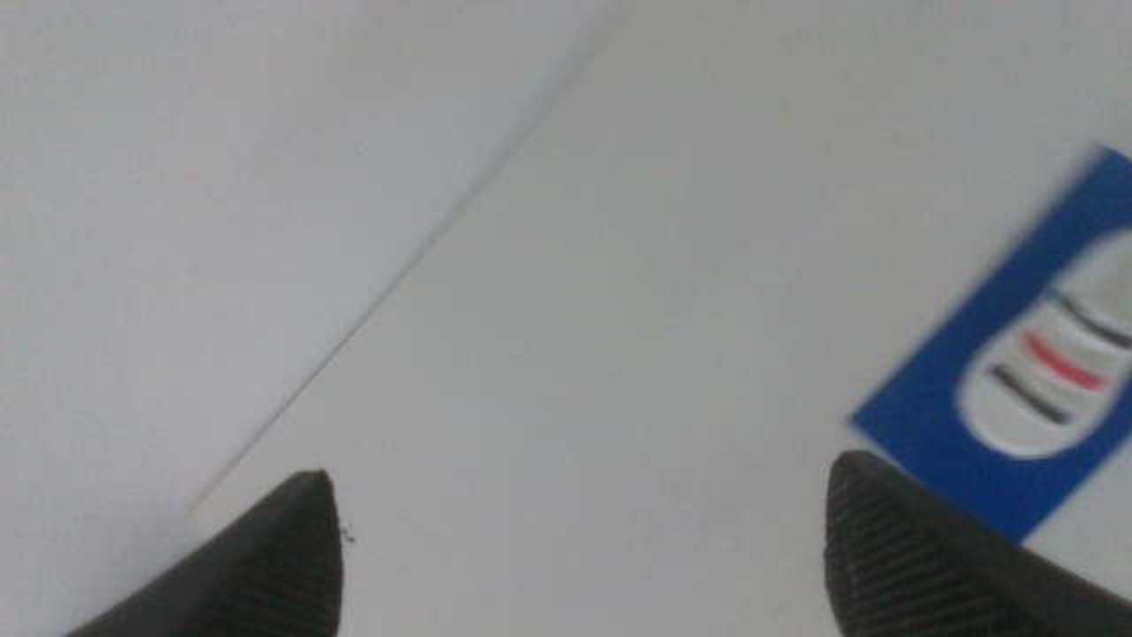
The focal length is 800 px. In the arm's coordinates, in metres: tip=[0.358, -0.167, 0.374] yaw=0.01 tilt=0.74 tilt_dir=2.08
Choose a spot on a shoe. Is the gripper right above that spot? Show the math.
Shoe: at (1053, 361)
Going straight down, the gripper lands at: (844, 533)
Error right in the image ≈ 0.104 m
Error up in the image ≈ 0.075 m
Image right, in the arm's axes = (cos(yaw), sin(yaw)) = (cos(0.01), sin(0.01)) = (1.000, 0.010)
Image up, in the arm's axes = (-sin(yaw), cos(yaw)) = (-0.010, 1.000)
Move = error right × image right + error up × image up = 0.104 × (1.000, 0.010) + 0.075 × (-0.010, 1.000) = (0.103, 0.076) m
Goal = tip + move = (0.358, -0.167) + (0.103, 0.076) = (0.461, -0.091) m
Length of the move = √(0.103² + 0.076²) = 0.128 m
Lined up (within 0.02 m)? 0.128 ≥ 0.02, so no
